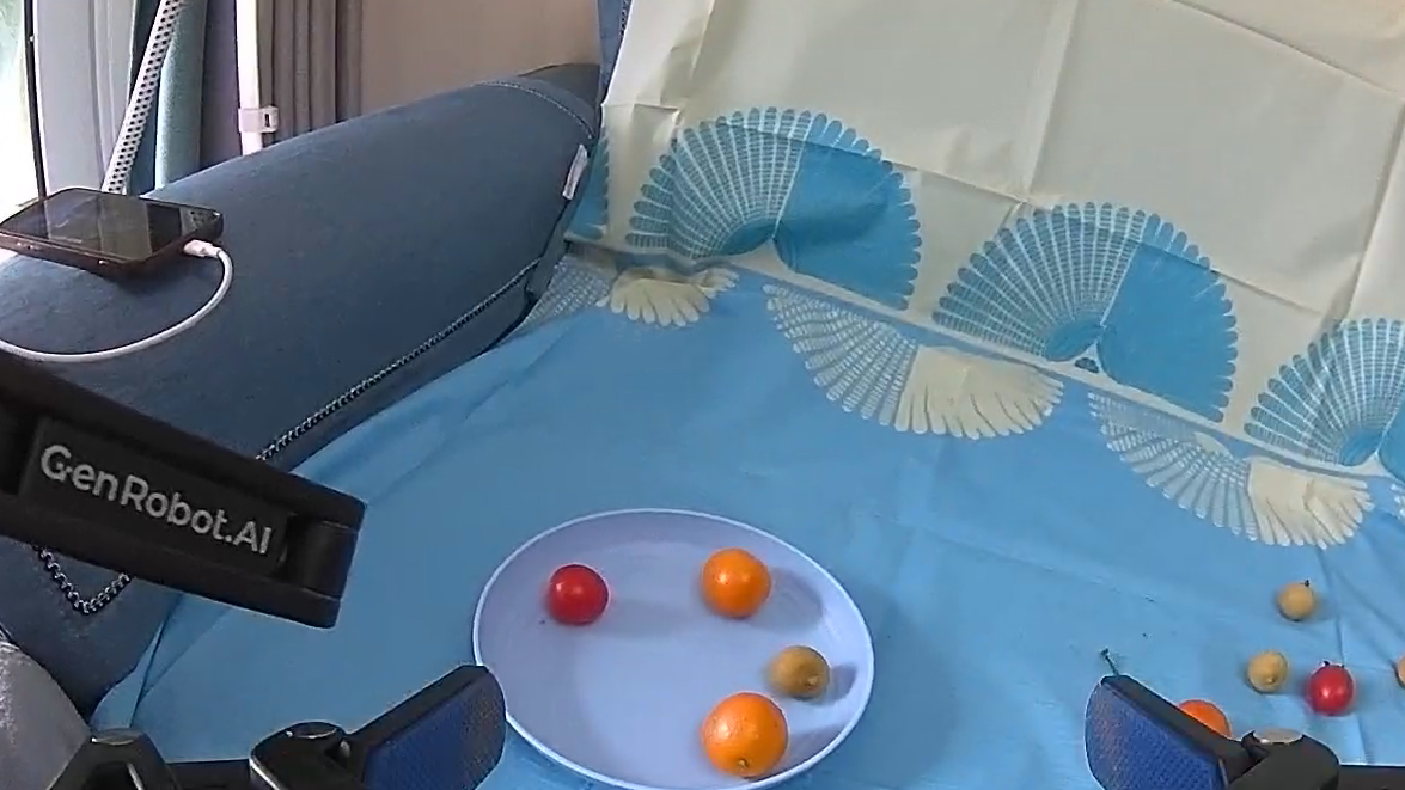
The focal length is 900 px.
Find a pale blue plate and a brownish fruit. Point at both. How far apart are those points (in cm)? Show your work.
Pale blue plate: pixel (616, 732), depth: about 39.0 cm
Brownish fruit: pixel (798, 672), depth: about 42.1 cm
Offset in the image plane: about 8.5 cm
Depth offset = 42.1 - 39.0 = 3.1 cm
Distance = sqrt(offset in the image plane^2 + depth offset^2) = sqrt(8.5^2 + 3.1^2) = 9.0 cm
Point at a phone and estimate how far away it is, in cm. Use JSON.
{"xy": [108, 230], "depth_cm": 36.6}
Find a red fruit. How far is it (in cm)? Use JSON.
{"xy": [576, 594], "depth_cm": 43.2}
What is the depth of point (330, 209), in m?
0.494
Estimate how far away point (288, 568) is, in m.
0.118
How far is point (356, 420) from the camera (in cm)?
52.9
